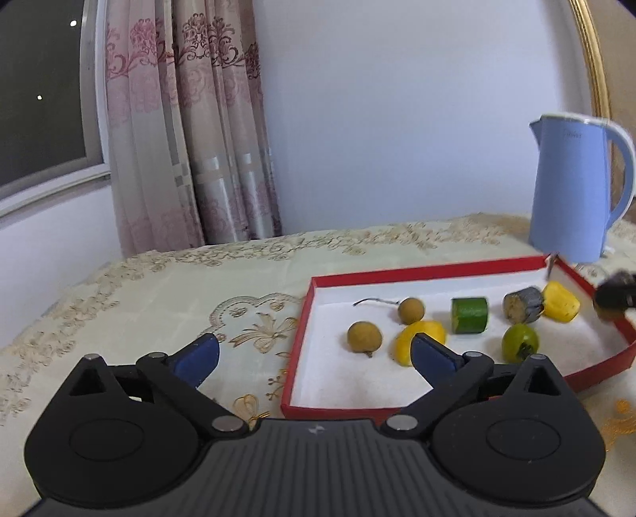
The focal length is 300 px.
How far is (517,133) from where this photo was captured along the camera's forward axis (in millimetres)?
817

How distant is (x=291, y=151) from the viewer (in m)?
1.21

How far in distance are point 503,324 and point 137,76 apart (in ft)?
3.18

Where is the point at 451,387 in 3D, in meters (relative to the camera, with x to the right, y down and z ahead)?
(0.039, 0.036, 0.075)

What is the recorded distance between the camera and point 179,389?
0.08 m

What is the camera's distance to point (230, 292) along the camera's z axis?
40.3 centimetres

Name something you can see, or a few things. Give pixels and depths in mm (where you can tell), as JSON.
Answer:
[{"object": "yellow chunk", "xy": [561, 302], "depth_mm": 231}, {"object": "round green fruit", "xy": [520, 343], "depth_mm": 193}, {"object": "shallow red tray", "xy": [296, 346], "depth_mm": 236}, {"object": "dark chunk", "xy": [522, 304], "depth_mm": 234}, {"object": "smooth blue kettle", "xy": [572, 191]}, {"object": "green cylinder", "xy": [469, 315], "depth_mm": 245}]

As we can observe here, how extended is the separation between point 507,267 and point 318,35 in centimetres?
114.8

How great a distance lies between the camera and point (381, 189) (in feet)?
3.69

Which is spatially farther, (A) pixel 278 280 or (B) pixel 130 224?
(B) pixel 130 224

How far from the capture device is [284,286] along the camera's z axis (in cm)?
39.8

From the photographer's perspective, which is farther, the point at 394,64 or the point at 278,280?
the point at 394,64

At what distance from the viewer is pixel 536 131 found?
36.2 cm

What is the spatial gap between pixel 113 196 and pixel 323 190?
0.82 meters

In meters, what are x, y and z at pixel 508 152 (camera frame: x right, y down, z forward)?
(0.706, -0.409, 0.867)

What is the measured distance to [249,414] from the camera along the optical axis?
0.21m

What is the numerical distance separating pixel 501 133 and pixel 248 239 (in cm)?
101.8

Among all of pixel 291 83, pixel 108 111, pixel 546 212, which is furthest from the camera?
pixel 291 83
